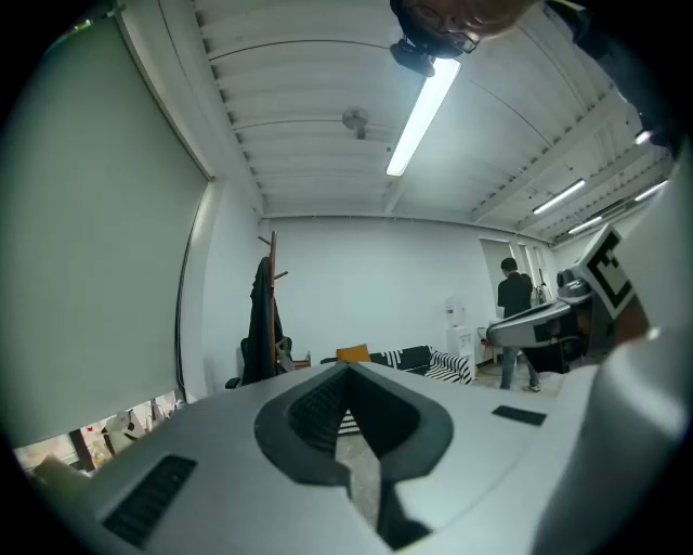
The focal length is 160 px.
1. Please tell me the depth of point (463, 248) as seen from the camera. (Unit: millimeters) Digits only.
2847
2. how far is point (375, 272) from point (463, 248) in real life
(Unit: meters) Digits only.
2.010
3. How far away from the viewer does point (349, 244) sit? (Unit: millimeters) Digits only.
2572
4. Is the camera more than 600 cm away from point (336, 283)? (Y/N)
N.
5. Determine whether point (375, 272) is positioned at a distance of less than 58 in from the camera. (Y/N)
N.
